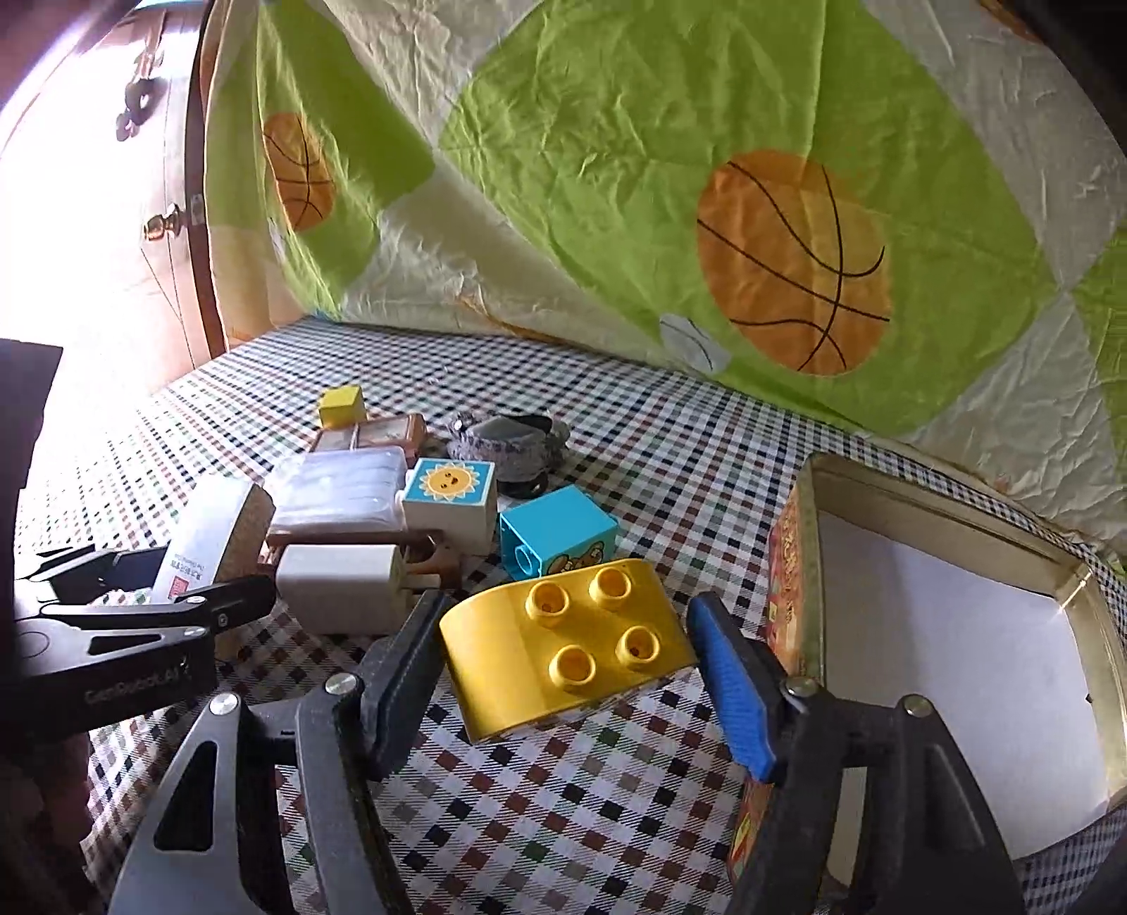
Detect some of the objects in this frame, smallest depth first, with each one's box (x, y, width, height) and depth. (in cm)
- blue toy brick: [499, 486, 119, 94]; 17.0 cm
- brown plastic toy: [260, 531, 202, 59]; 17.9 cm
- white toy block: [401, 458, 96, 98]; 17.9 cm
- clear plastic container: [264, 446, 142, 94]; 18.9 cm
- brown plastic toy: [310, 413, 118, 54]; 23.6 cm
- small yellow block: [318, 385, 49, 44]; 24.4 cm

